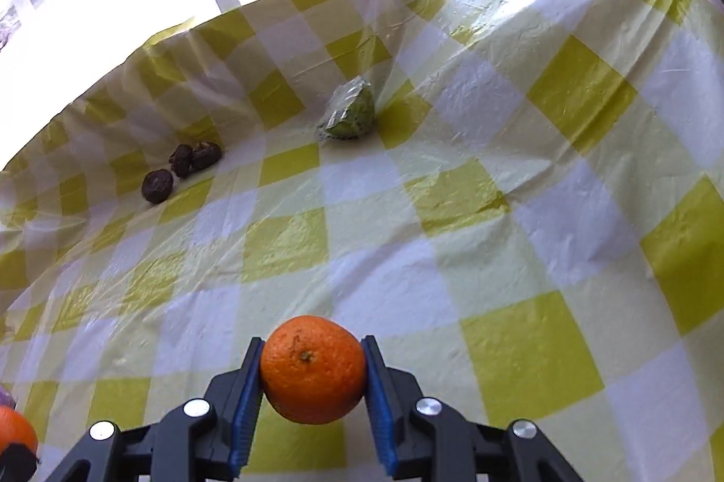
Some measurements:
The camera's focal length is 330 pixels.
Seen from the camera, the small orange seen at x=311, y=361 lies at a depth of 4 inches.
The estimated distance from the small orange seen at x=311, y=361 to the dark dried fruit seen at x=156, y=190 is 12 inches.
